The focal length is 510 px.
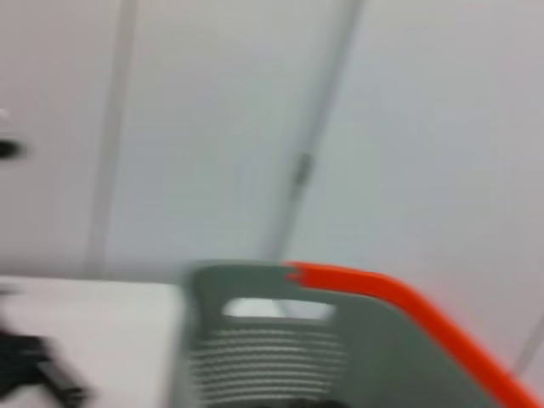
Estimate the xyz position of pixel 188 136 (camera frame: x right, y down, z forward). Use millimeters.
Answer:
(-110, -87, 641)

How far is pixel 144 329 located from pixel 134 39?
0.336 m

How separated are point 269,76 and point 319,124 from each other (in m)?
0.096

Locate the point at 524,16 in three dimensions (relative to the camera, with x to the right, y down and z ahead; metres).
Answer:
(0.218, -0.168, 0.459)

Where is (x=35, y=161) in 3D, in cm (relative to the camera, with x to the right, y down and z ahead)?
(-27.6, -5.1, 59.4)

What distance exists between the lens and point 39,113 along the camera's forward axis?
0.569 m

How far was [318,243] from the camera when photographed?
705mm

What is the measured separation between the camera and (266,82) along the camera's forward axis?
25.29 inches

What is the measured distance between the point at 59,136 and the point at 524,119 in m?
0.480

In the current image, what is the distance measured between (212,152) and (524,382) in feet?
1.407

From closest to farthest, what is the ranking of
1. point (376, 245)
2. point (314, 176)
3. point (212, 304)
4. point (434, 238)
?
1. point (212, 304)
2. point (434, 238)
3. point (376, 245)
4. point (314, 176)

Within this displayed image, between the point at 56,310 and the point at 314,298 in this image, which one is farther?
the point at 56,310

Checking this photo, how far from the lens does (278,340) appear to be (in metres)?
0.496

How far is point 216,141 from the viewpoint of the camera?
25.87 inches

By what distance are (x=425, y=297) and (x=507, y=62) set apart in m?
0.238

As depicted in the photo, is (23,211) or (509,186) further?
(23,211)

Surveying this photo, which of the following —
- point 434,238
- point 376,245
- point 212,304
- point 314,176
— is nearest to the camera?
point 212,304

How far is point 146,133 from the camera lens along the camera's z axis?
62.1 cm

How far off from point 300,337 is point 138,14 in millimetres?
379

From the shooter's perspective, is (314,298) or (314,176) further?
(314,176)

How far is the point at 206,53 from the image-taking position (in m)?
0.600

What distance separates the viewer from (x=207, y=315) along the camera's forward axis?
451 millimetres

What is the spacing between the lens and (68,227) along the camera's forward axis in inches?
25.52
